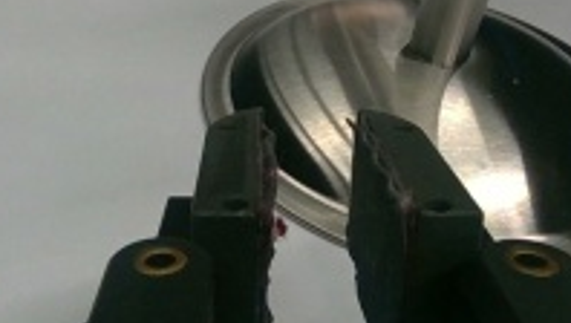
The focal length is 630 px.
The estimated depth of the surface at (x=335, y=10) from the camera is 240 millimetres.
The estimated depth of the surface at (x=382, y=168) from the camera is 88 millimetres.
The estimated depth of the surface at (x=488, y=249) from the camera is 77 millimetres.
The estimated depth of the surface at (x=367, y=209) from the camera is 93 millimetres.
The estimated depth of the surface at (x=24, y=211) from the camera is 161 millimetres.
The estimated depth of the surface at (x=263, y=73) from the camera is 206 millimetres.
